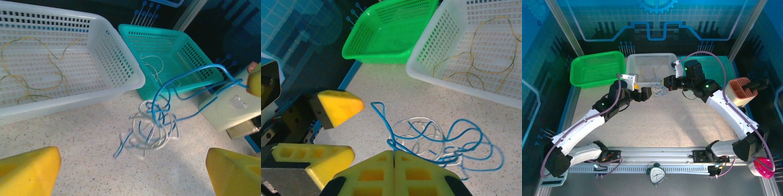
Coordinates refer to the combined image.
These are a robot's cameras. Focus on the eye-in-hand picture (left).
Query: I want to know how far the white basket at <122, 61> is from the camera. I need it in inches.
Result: 16.4
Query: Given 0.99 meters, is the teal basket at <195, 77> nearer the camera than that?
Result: yes
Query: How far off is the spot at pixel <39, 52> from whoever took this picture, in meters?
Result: 0.412
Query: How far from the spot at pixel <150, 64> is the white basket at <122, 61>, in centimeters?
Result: 21.5
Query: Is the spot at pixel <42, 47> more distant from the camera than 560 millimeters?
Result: no
